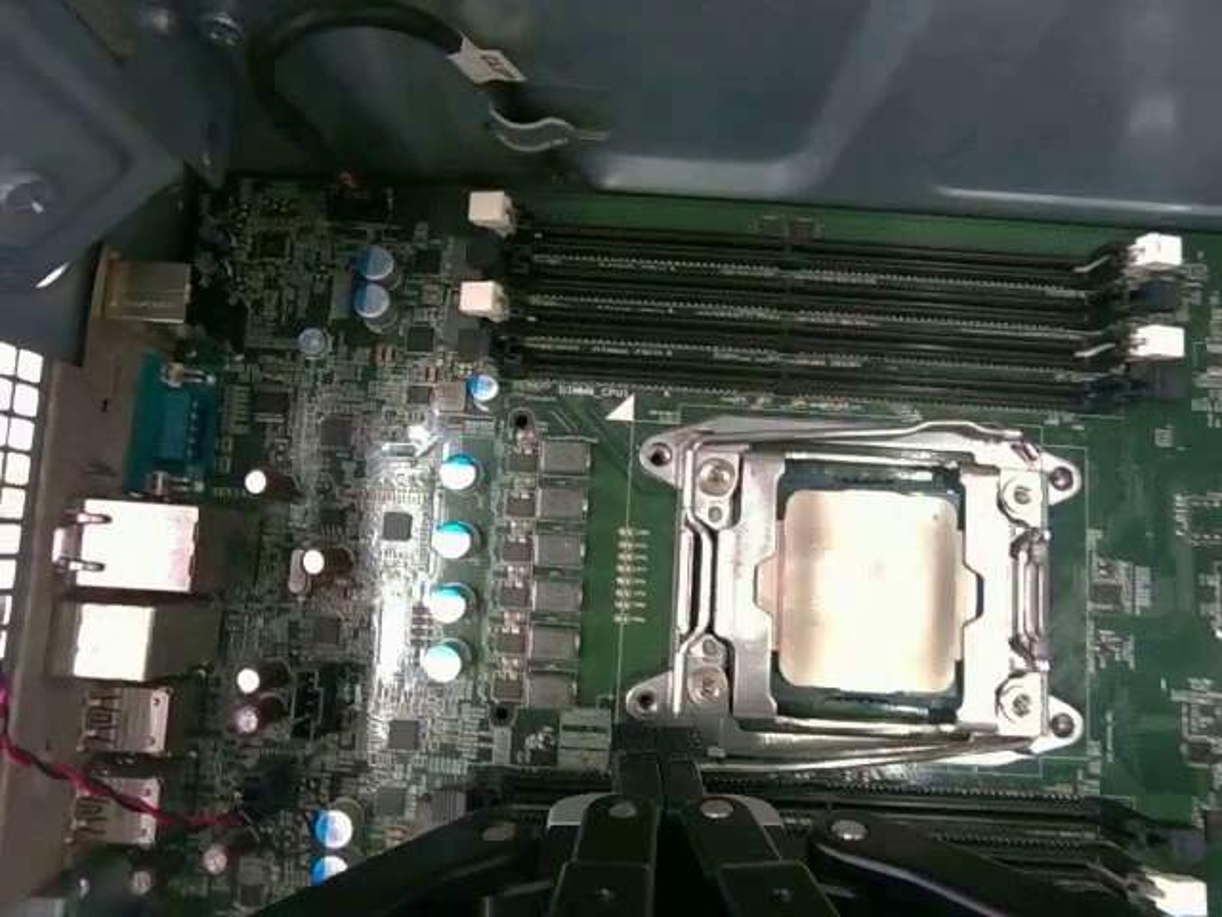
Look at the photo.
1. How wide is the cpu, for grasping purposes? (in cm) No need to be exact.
5
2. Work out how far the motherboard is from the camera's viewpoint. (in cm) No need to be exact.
18
